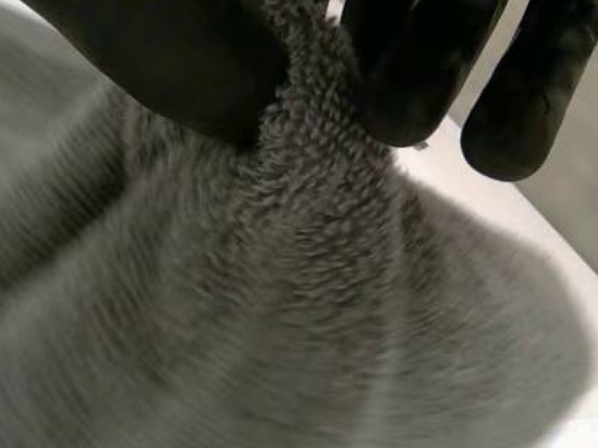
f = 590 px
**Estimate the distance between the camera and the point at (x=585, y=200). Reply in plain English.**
The distance from the camera to the point at (x=585, y=200) is 597 mm.

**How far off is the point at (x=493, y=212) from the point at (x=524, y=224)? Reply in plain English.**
The actual distance between the point at (x=524, y=224) and the point at (x=493, y=212) is close to 42 mm.

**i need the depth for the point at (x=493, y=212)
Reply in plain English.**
From the look of it, the point at (x=493, y=212) is 573 mm from the camera.

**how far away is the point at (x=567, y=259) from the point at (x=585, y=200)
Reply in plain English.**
A string stretched from the point at (x=585, y=200) to the point at (x=567, y=259) would measure 71 mm.

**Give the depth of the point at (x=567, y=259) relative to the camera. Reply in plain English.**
The distance between the camera and the point at (x=567, y=259) comes out to 575 mm.

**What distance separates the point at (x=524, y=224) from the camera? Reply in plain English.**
In this image, the depth of the point at (x=524, y=224) is roughly 588 mm.

